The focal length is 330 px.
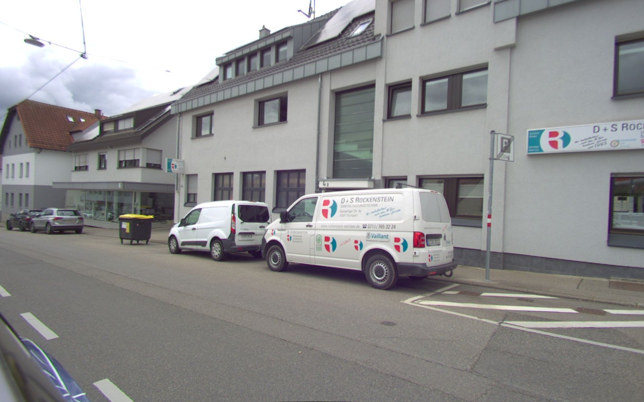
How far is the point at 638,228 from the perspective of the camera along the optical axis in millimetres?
7463

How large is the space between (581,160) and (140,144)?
25.2 m

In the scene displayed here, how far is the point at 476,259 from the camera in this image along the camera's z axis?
9173 mm

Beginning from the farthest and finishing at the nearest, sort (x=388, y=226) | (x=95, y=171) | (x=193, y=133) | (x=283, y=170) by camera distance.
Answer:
(x=95, y=171) > (x=193, y=133) > (x=283, y=170) > (x=388, y=226)

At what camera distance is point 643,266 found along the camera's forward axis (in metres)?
7.07

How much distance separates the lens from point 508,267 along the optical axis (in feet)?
28.5

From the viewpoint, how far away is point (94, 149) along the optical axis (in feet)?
90.8

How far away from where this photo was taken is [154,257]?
1091 cm

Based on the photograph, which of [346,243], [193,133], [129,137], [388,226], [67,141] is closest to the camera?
[388,226]

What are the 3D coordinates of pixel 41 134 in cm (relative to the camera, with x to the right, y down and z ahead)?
(-2949, -678, 3579)

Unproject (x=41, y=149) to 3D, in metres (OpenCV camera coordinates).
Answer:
(-28.45, -5.04, 34.48)

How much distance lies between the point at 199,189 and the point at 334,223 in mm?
13058

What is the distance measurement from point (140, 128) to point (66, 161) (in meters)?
17.9

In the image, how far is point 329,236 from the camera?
283 inches

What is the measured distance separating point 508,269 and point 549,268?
88 cm

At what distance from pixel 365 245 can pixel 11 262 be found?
10.7 meters

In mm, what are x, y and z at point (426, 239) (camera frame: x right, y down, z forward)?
(1995, 701, 6077)

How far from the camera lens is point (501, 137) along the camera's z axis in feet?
28.8

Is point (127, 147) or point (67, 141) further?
point (67, 141)

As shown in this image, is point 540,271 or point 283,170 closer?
point 540,271

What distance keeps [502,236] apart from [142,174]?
2358 centimetres

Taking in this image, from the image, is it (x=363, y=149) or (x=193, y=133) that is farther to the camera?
(x=193, y=133)

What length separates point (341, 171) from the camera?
12.6 meters
